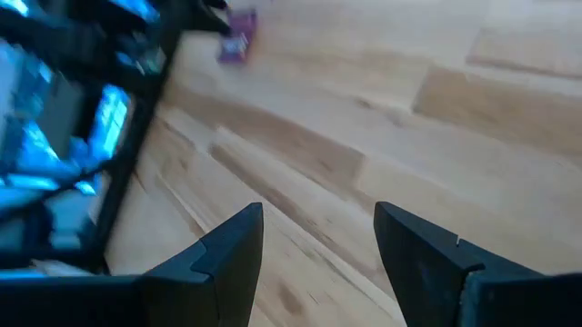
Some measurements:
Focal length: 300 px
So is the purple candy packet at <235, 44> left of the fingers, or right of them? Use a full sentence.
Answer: Horizontally, the purple candy packet at <235, 44> is offset from the gripper to the left.
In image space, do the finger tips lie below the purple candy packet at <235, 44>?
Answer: Yes.
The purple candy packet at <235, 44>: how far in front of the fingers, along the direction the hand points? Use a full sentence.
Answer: The along-axis distance from the fingertips to the purple candy packet at <235, 44> works out to 13.2 in.
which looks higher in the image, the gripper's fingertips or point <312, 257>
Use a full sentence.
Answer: The gripper's fingertips are higher in the image.
